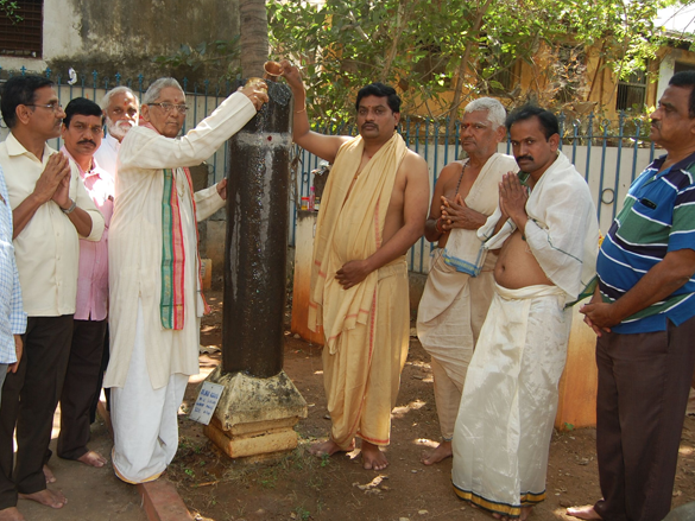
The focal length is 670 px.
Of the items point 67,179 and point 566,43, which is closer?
point 67,179

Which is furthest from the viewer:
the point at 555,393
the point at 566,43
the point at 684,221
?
the point at 566,43

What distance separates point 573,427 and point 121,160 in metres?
3.54

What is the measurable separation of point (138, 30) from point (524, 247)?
26.2 feet

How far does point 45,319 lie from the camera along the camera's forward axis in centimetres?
331

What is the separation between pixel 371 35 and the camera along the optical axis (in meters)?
7.64

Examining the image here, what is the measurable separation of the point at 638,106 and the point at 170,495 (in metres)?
14.8

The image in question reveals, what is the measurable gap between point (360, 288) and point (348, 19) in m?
4.51

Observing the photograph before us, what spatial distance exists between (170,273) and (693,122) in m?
2.62

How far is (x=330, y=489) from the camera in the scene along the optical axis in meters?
3.72

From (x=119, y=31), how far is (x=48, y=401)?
746 cm

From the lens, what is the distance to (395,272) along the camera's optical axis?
401 cm

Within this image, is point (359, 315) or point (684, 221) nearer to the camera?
point (684, 221)

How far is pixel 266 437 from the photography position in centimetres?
384

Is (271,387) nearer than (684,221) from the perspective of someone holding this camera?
No

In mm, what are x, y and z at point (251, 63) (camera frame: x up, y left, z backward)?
(1343, 656, -4498)

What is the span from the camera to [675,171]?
3.03m

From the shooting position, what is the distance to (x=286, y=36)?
7766mm

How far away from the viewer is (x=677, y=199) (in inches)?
117

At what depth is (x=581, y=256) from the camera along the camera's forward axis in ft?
11.0

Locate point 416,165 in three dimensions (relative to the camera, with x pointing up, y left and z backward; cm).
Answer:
(57, -41, -399)

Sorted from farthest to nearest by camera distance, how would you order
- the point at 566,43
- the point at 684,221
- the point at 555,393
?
the point at 566,43
the point at 555,393
the point at 684,221

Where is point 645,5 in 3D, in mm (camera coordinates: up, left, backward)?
(4432, -5168, -11674)
